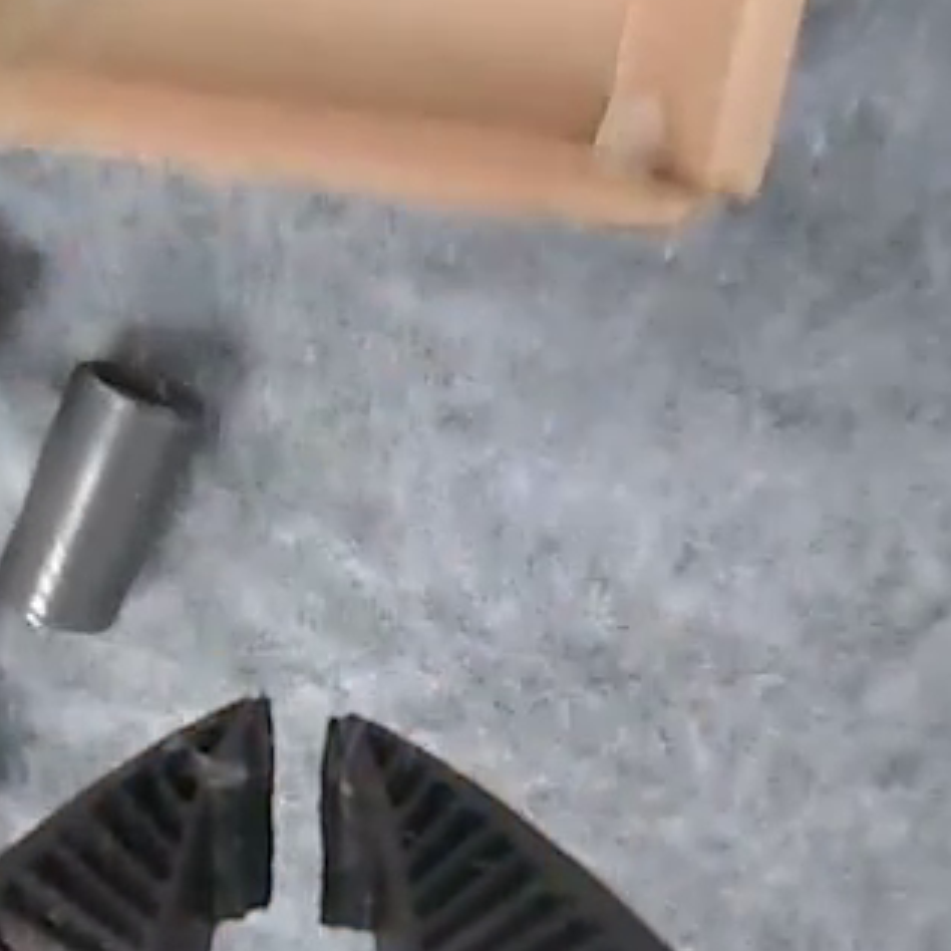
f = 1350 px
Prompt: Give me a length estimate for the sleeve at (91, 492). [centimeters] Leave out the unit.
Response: 3.6

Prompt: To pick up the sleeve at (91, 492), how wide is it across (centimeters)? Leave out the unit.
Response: 1.9

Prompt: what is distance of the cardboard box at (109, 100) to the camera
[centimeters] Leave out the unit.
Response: 15.8

